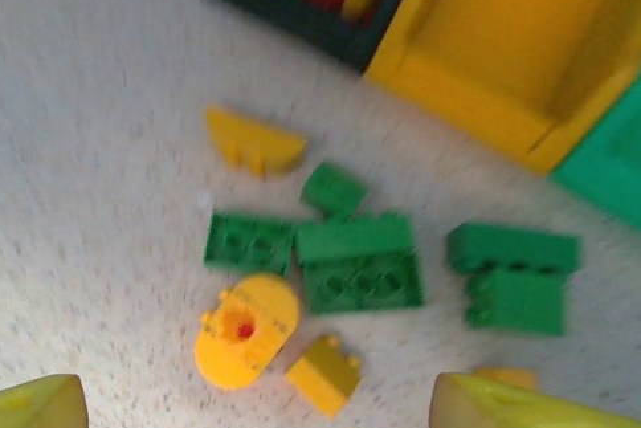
Query: What horizontal direction, left or right, takes the green square brick at [249, 241] to the larger green brick at [358, 264] in this picture?
(A) right
(B) left
Result: A
Query: Determine whether the gripper lies to the right or left of the small green brick at [333, 188] in image coordinates.
(A) left
(B) right
Result: A
Query: jaws left of the small yellow brick at [323, 373]?
(A) No
(B) Yes
Result: B
Query: Against the yellow half-round brick at [256, 142], is the larger green brick at [358, 264] positioned right or left in this shot?
(A) right
(B) left
Result: A
Query: In screen terms, is the small yellow brick at [323, 373] up or down from the larger green brick at [358, 264]?
(A) down
(B) up
Result: A
